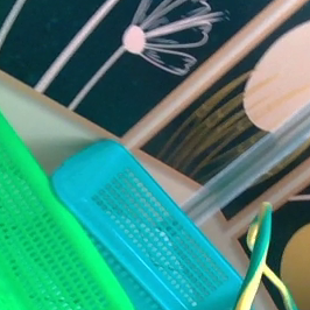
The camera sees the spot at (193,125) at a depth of 0.791 m.
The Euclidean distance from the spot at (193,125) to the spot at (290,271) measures 0.315 m.
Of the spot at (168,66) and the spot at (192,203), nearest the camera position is the spot at (168,66).
